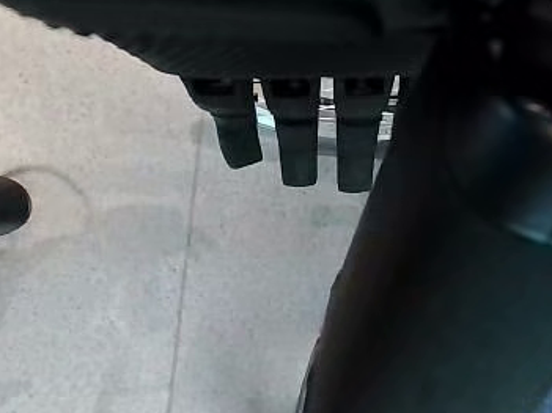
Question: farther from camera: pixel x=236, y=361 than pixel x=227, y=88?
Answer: Yes.

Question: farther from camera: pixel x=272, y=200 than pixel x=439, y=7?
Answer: Yes.

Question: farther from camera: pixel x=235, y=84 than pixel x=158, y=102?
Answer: No.

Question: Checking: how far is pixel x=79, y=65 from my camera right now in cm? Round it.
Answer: 61 cm.

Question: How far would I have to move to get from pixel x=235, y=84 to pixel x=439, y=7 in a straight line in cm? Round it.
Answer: 9 cm.

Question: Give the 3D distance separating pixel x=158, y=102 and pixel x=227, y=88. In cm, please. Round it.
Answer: 52 cm.

